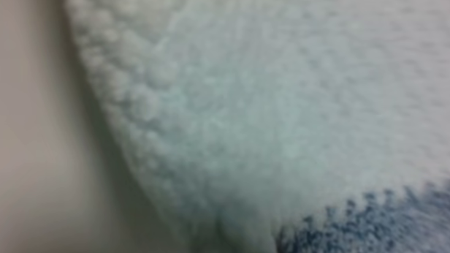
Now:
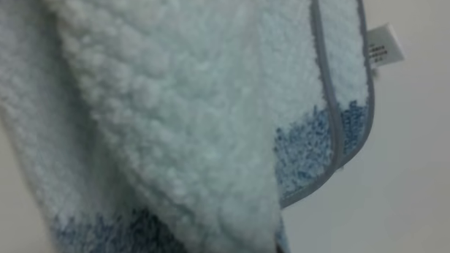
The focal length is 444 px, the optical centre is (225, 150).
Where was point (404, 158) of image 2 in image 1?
out of view
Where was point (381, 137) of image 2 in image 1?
out of view
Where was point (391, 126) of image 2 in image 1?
out of view
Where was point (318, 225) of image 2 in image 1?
out of view
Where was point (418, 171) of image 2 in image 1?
out of view
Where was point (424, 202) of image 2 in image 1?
out of view
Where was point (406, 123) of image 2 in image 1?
out of view
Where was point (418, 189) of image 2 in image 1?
out of view
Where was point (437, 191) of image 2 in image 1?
out of view
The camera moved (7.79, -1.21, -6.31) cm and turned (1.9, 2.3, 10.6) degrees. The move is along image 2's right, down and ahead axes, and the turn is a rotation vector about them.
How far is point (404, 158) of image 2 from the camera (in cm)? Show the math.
Same point in image 1: out of view, so can't triangulate
Estimated depth ≈ 26.6 cm
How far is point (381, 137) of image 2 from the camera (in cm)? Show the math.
Same point in image 1: out of view, so can't triangulate
Estimated depth ≈ 25.6 cm
